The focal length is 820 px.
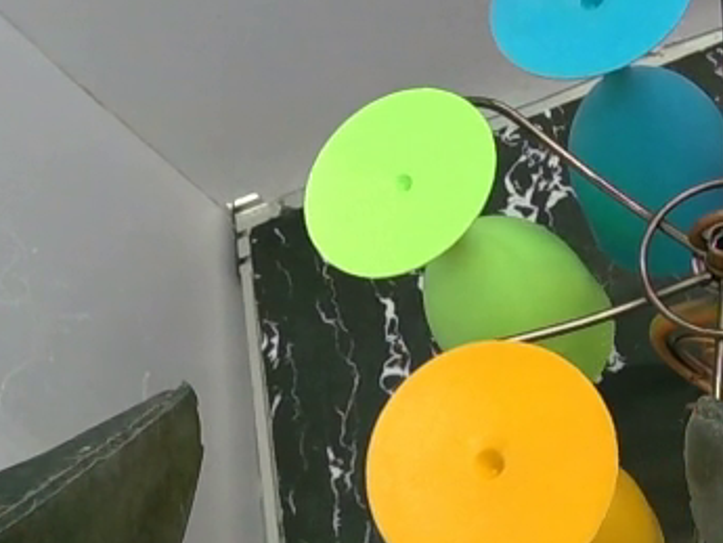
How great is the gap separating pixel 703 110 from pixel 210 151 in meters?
0.485

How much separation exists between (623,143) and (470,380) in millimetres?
148

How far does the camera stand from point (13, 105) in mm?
573

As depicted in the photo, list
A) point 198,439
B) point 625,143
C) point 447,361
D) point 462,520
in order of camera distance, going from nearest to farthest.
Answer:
point 198,439 < point 462,520 < point 447,361 < point 625,143

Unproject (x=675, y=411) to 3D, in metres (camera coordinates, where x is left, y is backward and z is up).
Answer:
(-0.210, -0.528, -0.094)

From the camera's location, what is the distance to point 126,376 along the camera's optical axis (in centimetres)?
58.4

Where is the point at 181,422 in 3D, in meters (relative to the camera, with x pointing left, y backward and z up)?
(0.030, -0.142, -0.026)

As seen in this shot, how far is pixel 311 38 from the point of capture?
25.77 inches

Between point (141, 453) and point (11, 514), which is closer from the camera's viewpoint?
point (11, 514)

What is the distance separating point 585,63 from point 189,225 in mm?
511

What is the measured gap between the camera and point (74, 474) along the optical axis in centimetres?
10.5

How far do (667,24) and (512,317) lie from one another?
13.1 centimetres

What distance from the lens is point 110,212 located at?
63.5cm

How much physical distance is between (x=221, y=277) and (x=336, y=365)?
0.153 m

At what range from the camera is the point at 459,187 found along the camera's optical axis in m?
0.280

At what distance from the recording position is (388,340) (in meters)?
0.662

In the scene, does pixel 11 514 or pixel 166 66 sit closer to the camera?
pixel 11 514

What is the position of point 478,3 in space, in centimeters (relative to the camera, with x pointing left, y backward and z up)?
(-9.2, -64.3, 20.9)

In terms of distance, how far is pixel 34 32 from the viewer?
0.614 meters

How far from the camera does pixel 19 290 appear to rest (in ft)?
1.692

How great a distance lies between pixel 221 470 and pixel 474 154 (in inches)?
17.38

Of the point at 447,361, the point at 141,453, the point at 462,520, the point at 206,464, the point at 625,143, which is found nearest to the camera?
the point at 141,453
